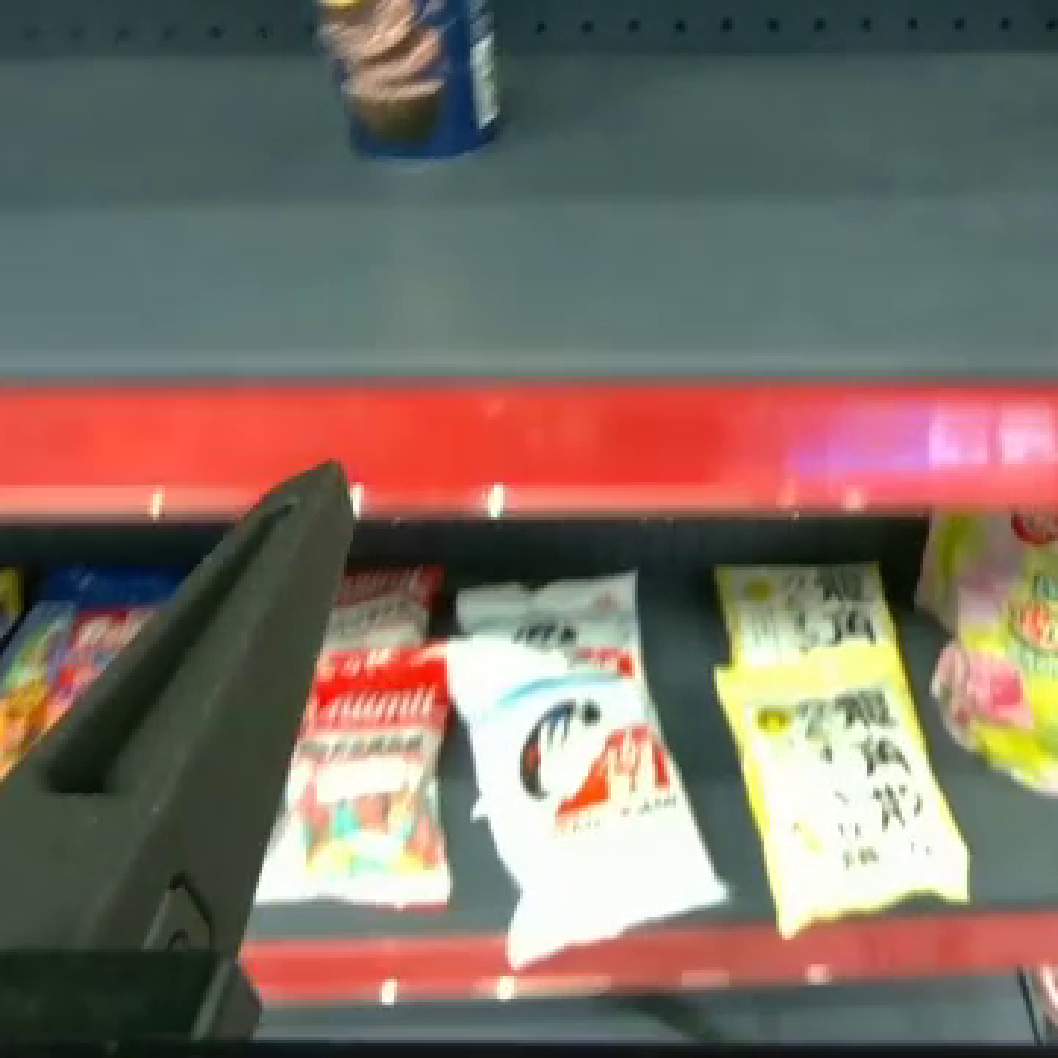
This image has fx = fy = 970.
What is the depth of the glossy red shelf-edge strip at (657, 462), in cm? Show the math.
Real size ≈ 3.4 cm
Edge pixels: (657, 386), (658, 509)
Size in pixels = √((658 − 657)² + (509 − 386)²) = 123 px
Depth = focal length × real size / size in pixels = 970 × 3.4 / 123 = 26.8 cm
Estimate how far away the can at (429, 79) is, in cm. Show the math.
Real size ≈ 5.7 cm
Edge pixels: (333, 79), (495, 79)
Size in pixels = 495 − 333 = 162 px
Depth = focal length × real size / size in pixels = 970 × 5.7 / 162 = 34.1 cm
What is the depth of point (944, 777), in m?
0.565
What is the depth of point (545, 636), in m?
0.603
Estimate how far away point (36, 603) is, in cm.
61.3
